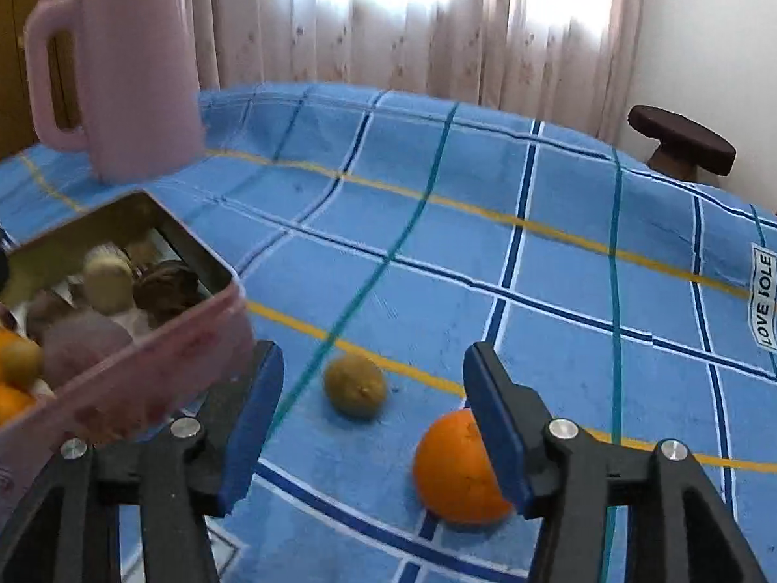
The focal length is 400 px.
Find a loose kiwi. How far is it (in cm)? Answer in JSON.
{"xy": [355, 385], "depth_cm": 16.0}
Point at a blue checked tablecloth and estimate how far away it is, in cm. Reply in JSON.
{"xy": [497, 215], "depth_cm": 29.8}
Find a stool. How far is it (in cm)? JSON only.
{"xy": [682, 143], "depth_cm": 136.2}
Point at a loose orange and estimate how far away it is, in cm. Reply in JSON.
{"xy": [455, 472], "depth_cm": 11.8}
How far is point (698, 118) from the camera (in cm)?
160.7
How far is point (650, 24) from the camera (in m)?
1.613
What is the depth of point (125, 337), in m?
0.158
